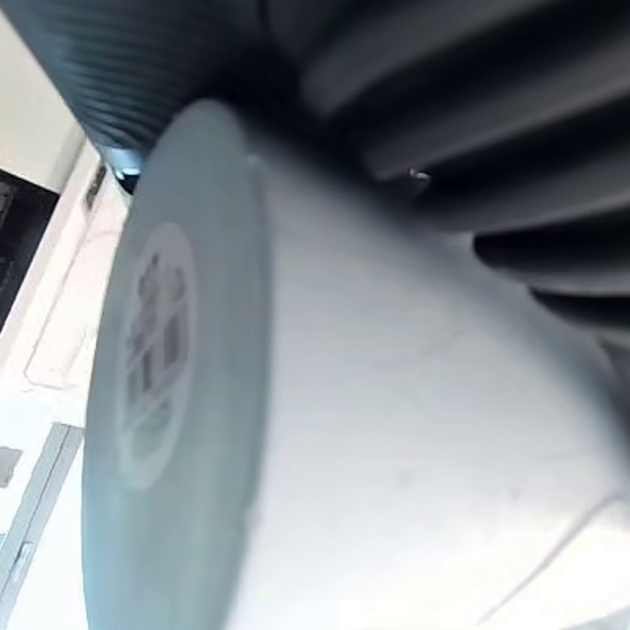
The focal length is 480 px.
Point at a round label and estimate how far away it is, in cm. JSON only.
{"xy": [158, 326], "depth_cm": 7.9}
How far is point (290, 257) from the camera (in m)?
0.06
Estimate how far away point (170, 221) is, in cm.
7.9
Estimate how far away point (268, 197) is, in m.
0.06
